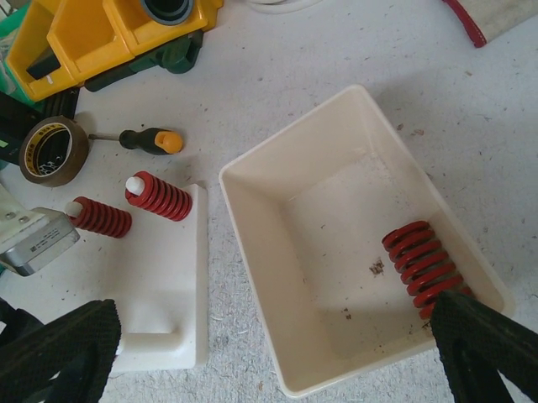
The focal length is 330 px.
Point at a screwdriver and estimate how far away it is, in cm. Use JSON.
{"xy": [154, 140], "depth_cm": 34.2}
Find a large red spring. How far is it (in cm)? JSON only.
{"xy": [429, 272], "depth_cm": 17.9}
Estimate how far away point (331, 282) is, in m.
0.231
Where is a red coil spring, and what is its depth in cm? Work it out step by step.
Position in the image: (161, 197)
Opposite edges: (152, 212), (166, 183)
Size in the image = sqrt((166 - 152)^2 + (212 - 183)^2) = 32 px
True size ≈ 2.7 cm
Distance = focal length * true size / size in the image = 330 * 2.7 / 32 = 27.8 cm
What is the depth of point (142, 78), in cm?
44.6
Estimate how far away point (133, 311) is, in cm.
29.2
